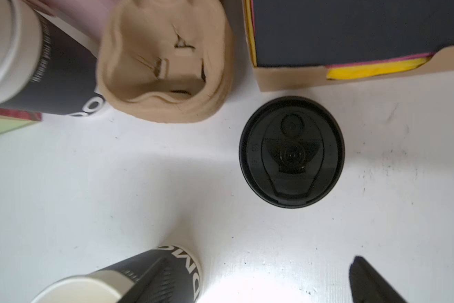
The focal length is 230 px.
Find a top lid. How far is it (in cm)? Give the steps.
Pixel: (291, 141)
Opposite edges: (239, 152), (344, 152)
Size in the image = 344 - 239 = 105 px
Actual size ≈ 8.5 cm
Depth = focal length × actual size / size in the image = 230 × 8.5 / 105 = 18.6 cm
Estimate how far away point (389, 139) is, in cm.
22.8
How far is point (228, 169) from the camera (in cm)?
24.0
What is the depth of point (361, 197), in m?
0.224
